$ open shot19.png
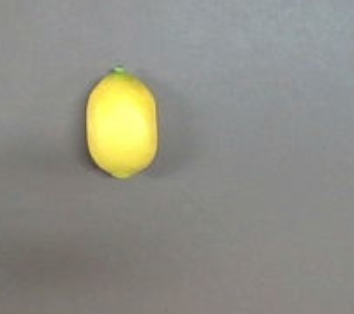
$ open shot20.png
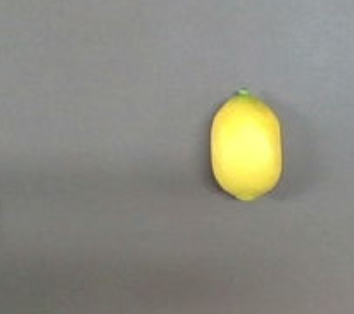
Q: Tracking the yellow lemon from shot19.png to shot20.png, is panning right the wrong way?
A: no
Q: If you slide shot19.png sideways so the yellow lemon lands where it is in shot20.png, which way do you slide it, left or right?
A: right
